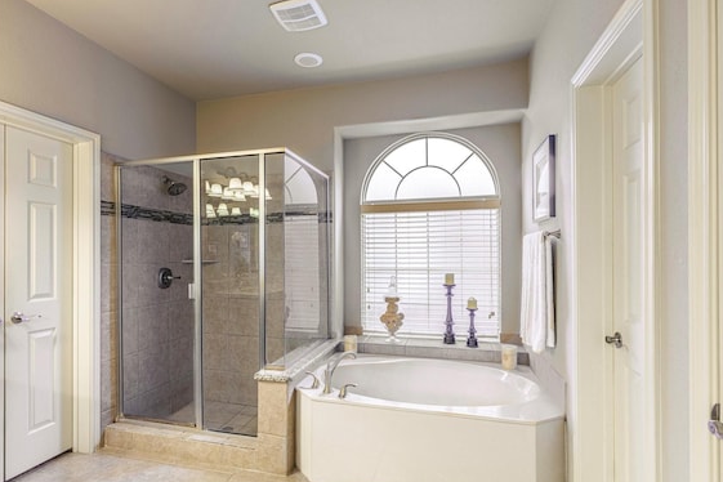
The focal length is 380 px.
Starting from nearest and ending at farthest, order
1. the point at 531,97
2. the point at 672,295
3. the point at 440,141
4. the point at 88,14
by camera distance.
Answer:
the point at 672,295 < the point at 88,14 < the point at 531,97 < the point at 440,141

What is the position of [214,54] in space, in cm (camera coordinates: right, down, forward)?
(-104, -131, 267)

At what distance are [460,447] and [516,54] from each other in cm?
257

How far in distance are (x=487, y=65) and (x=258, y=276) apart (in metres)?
2.26

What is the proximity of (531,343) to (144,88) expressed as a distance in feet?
10.6

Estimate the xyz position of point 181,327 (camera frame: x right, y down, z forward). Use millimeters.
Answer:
(-1352, 652, 2762)

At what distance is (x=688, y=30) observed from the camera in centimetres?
99

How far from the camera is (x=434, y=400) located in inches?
109

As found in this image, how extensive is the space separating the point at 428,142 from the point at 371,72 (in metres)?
0.76

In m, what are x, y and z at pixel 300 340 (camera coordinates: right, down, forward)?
(-0.44, 0.71, 2.66)

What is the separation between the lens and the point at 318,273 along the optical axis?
2.98 metres

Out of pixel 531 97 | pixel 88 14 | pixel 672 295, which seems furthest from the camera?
pixel 531 97

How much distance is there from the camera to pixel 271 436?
2.20m

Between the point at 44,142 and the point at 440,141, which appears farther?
the point at 440,141

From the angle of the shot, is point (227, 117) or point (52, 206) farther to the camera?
point (227, 117)

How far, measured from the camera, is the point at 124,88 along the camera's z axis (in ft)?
8.84

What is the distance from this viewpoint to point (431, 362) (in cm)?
283

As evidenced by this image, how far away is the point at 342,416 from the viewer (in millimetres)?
2100

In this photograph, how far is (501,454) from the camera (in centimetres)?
188

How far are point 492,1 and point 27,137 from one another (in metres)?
2.76

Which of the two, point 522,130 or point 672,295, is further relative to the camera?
point 522,130

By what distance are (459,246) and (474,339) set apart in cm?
76

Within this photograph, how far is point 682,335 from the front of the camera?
3.34 feet
